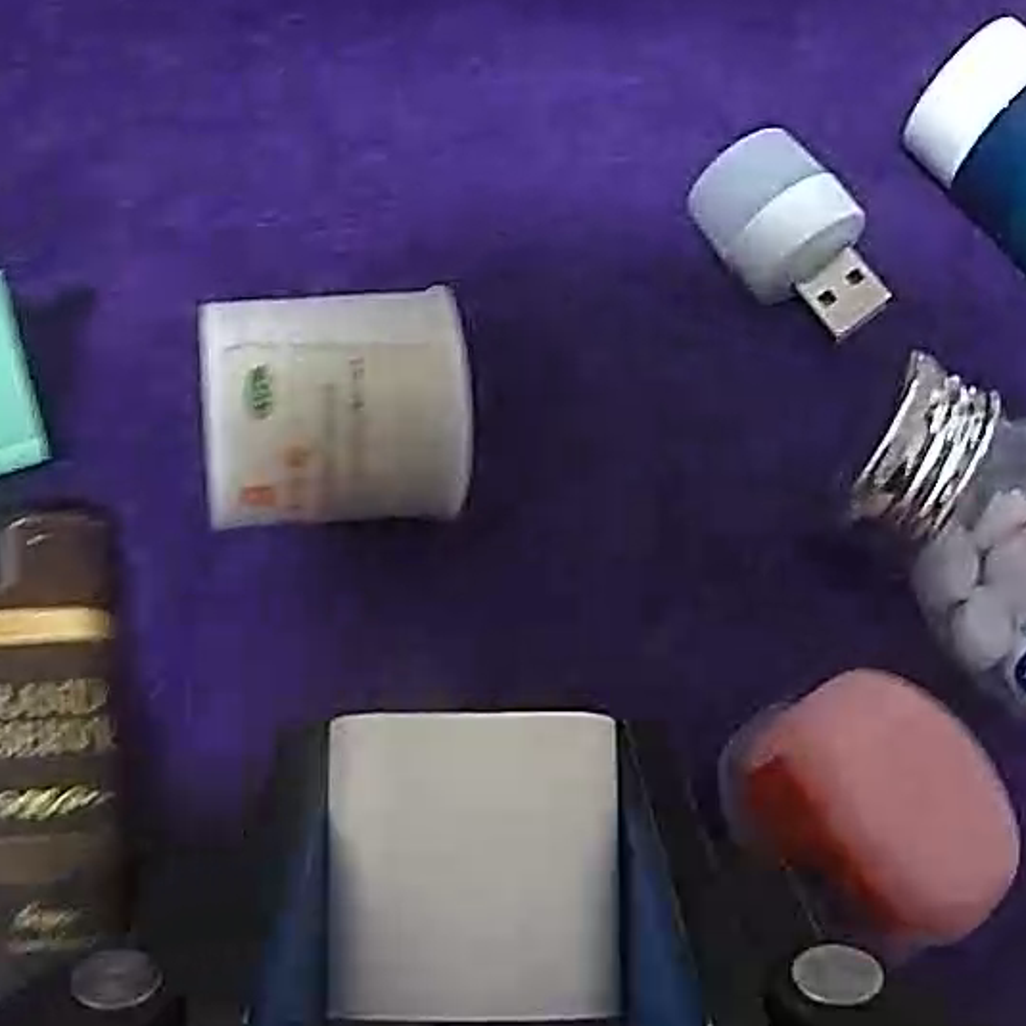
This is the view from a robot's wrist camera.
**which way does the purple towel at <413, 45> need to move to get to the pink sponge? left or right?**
right

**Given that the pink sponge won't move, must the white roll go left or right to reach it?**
right

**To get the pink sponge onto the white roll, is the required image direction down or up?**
up

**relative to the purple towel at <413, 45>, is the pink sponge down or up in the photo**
down

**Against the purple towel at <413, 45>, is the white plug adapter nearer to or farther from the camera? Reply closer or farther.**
closer

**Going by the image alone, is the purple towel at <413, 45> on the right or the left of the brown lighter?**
right

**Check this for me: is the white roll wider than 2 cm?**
yep

